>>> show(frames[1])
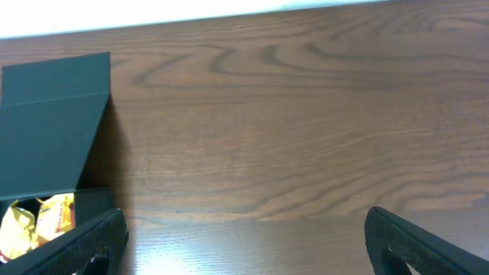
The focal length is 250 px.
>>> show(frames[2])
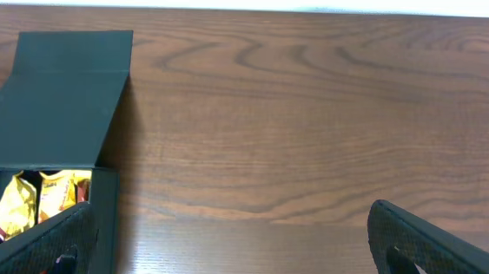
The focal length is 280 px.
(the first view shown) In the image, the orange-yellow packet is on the left.
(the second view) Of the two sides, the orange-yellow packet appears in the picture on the left.
